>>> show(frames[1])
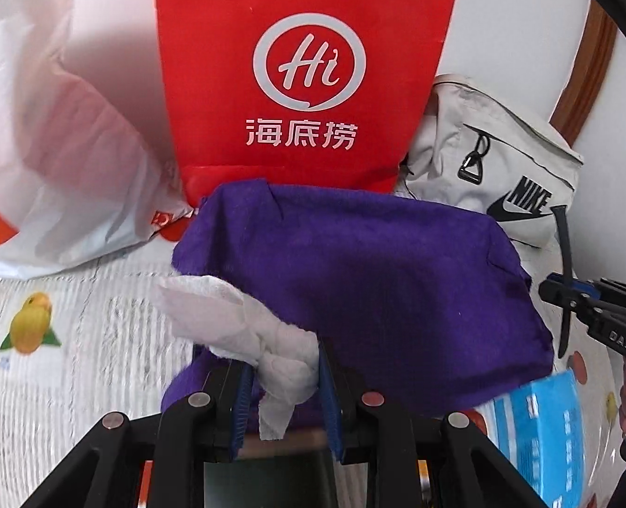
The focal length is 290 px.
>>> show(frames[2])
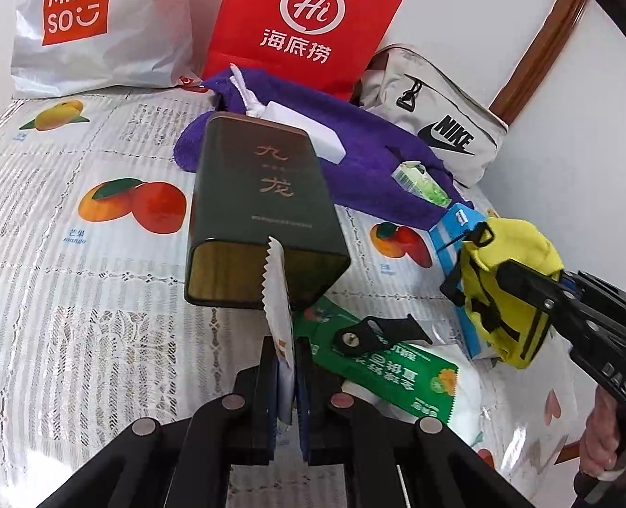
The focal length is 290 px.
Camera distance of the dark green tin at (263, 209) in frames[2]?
13.4 cm from the camera.
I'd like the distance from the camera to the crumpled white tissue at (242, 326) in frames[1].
10.4 cm.
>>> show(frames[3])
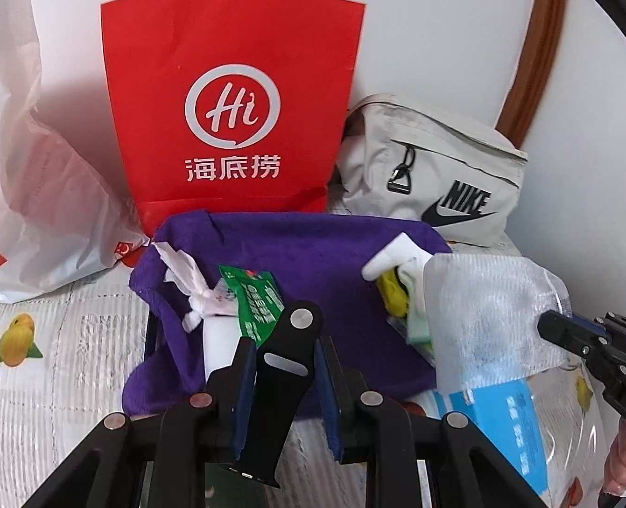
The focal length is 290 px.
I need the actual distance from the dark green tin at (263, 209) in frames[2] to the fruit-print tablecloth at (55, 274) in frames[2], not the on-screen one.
approx 13.4 cm
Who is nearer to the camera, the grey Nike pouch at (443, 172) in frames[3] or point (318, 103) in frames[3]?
It looks like point (318, 103) in frames[3] is nearer.
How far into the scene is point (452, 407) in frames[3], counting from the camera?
21.3 cm or so.
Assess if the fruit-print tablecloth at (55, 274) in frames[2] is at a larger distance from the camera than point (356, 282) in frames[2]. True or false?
False
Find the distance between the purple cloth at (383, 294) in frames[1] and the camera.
It's roughly 25.5 cm from the lens.
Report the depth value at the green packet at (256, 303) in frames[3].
22.8 cm from the camera.
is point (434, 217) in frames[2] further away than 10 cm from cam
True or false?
True
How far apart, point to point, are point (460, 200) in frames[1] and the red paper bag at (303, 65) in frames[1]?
Approximately 23.9 cm.
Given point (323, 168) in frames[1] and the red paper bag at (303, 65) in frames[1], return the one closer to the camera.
The red paper bag at (303, 65) in frames[1] is closest.
